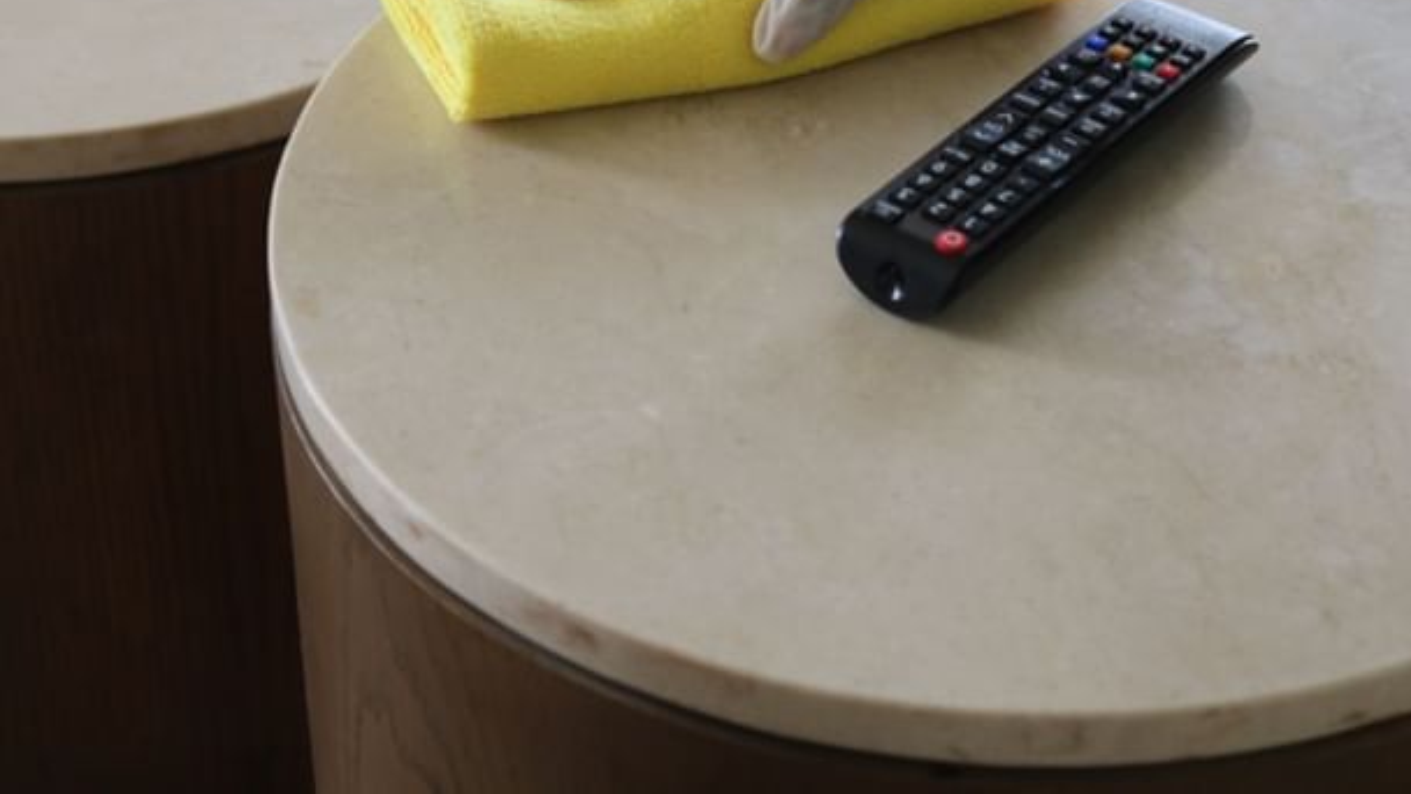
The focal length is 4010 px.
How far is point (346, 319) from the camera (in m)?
1.258
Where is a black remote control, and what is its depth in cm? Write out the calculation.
Pixel: (1029, 154)
Edges: (857, 284), (1210, 19)
Size in pixels = sqrt((1210 - 857)^2 + (284 - 19)^2) = 441 px
Actual size ≈ 14.6 cm
Distance from the camera = focal length * actual size / size in pixels = 4010 * 14.6 / 441 = 132.8 cm
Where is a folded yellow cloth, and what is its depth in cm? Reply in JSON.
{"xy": [681, 1], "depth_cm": 137.2}
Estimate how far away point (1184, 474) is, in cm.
122.3
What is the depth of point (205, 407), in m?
1.464
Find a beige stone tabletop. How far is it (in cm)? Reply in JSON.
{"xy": [1096, 402], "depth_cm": 124.8}
